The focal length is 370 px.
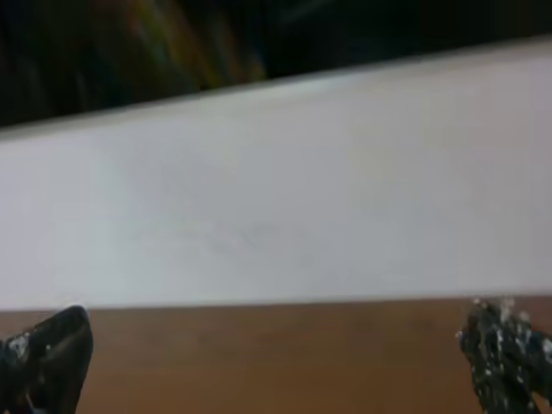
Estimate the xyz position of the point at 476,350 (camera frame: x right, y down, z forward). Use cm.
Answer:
(4.9, 3.5, 9.0)

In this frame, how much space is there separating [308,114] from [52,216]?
1.757 feet

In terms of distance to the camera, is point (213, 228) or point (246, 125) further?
point (213, 228)

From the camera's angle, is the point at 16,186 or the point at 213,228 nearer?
the point at 213,228

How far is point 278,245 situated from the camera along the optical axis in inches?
25.83

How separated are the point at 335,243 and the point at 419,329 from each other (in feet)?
0.620

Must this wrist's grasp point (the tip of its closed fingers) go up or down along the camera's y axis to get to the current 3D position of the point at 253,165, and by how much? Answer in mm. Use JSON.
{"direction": "up", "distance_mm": 106}

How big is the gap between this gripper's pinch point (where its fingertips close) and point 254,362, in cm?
43.4

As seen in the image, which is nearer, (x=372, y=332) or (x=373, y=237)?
(x=372, y=332)

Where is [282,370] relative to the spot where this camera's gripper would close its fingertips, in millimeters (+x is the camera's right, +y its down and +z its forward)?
(10, 172, 375)

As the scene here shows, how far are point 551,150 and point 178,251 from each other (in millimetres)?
626

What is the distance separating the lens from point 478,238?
595 mm

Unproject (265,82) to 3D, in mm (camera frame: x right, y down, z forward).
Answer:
(-18, -209, 623)

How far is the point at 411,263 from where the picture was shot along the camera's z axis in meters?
0.622

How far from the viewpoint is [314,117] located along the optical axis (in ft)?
1.971

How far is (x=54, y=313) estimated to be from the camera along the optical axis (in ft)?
2.370

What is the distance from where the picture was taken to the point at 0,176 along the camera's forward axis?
28.66 inches

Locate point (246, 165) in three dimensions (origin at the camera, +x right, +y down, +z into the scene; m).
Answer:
(-0.050, -0.071, 0.636)

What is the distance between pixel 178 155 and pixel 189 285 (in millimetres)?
244

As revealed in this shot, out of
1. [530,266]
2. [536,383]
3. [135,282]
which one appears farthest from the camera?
[135,282]

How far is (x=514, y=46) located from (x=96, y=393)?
2.446 ft

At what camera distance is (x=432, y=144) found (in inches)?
22.76

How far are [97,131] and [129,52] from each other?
0.509 ft

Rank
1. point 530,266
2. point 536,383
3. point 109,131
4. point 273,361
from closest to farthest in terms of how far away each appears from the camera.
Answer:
point 536,383 → point 273,361 → point 530,266 → point 109,131

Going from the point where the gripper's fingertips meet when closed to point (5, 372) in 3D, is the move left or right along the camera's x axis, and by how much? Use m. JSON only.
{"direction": "left", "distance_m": 0.048}

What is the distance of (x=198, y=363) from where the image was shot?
0.507 m

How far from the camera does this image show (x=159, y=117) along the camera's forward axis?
646 millimetres
